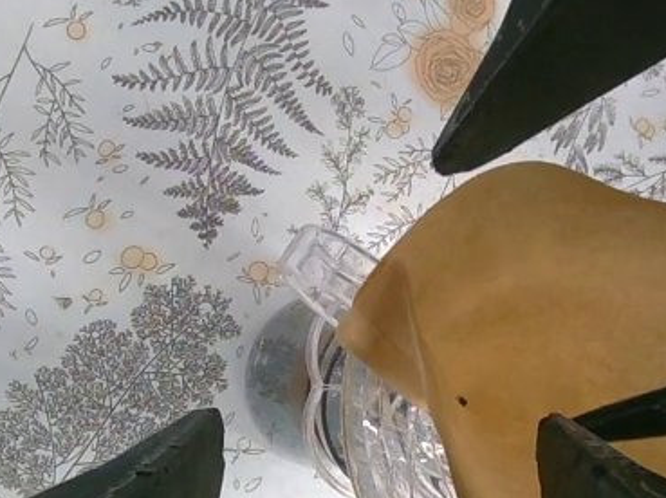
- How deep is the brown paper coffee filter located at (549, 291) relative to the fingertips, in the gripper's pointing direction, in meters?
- 0.046 meters.
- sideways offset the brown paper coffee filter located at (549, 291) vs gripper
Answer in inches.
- Right 1.7 inches.
